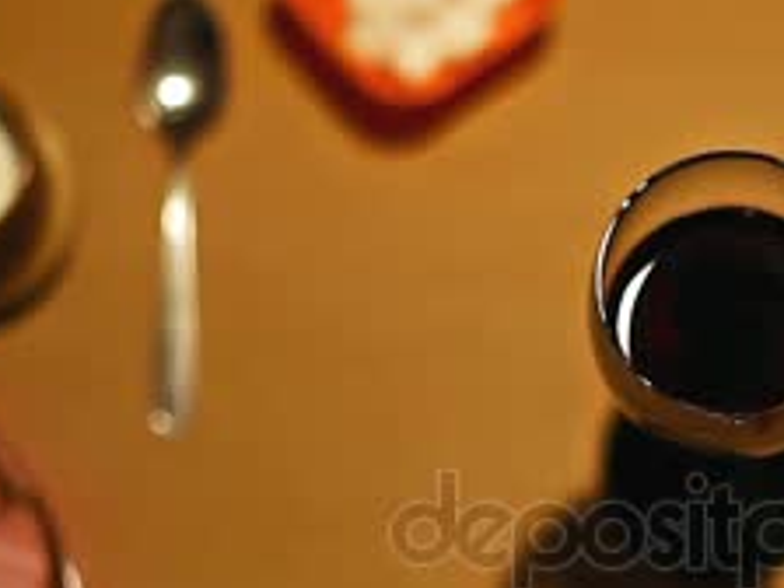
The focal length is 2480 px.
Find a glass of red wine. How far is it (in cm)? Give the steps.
Pixel: (729, 358)
Edges: (722, 575), (740, 152)
Size in pixels = √((740 - 722)² + (575 - 152)²) = 423 px
Actual size ≈ 11.8 cm
Distance = focal length · actual size / size in pixels = 2480 · 11.8 / 423 = 69.2 cm
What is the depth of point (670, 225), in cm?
69.5
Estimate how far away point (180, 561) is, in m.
0.730
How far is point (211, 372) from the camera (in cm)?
74.5
